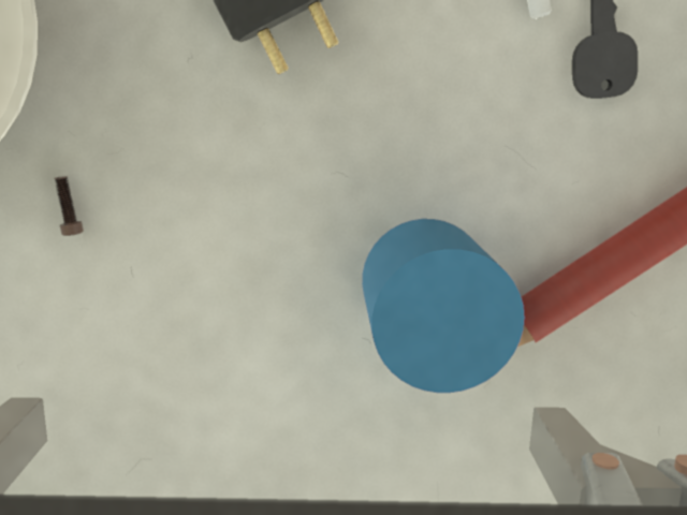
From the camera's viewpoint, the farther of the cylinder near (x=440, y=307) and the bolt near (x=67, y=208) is the bolt.
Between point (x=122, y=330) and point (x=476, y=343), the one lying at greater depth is point (x=122, y=330).
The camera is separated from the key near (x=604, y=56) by 8.8 inches.
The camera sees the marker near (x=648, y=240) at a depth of 9.0 inches.
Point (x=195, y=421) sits 10.2 inches from the camera.
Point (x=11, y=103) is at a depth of 7.6 inches.
